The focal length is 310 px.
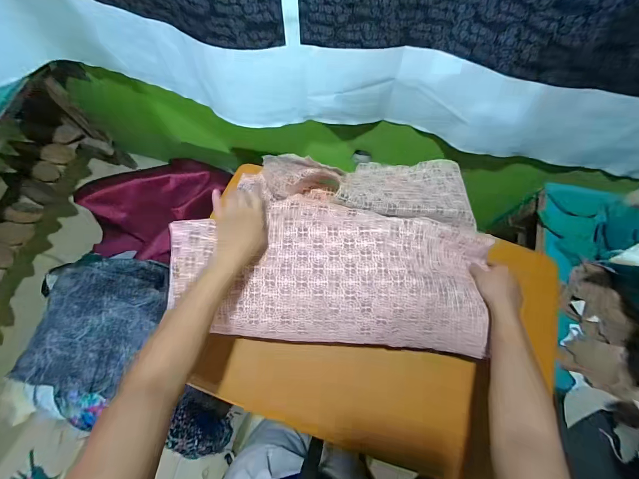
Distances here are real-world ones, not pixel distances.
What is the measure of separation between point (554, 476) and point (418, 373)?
50.0 cm

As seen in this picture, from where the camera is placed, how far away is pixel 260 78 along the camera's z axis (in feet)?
2.324

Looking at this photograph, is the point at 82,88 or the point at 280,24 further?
the point at 82,88

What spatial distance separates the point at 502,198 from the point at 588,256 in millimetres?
340

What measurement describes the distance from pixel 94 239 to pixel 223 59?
1.316m

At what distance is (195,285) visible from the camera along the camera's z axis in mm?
411

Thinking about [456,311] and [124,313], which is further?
[124,313]

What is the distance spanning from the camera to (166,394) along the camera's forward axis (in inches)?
13.16

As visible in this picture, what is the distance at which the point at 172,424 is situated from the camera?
0.773 meters

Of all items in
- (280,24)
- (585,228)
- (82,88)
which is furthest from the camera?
(82,88)

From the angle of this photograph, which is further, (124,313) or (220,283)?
(124,313)

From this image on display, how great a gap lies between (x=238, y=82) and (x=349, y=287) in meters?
0.564

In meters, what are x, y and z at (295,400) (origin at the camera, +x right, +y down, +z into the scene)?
(-0.065, 0.435, 0.816)

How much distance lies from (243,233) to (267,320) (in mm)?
149

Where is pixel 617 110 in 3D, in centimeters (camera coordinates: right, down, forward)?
(69.2, -29.8, 72.5)

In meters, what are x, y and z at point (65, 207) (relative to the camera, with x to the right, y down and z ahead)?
(-1.161, -0.144, 1.380)

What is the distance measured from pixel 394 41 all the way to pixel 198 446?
1.127 m

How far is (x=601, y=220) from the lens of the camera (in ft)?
2.589

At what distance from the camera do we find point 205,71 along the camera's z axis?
743 mm

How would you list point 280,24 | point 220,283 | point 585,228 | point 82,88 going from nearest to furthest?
point 220,283 → point 280,24 → point 585,228 → point 82,88

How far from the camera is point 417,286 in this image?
1.612 ft

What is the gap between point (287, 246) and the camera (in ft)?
1.682

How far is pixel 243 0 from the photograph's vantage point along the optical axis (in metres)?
0.547
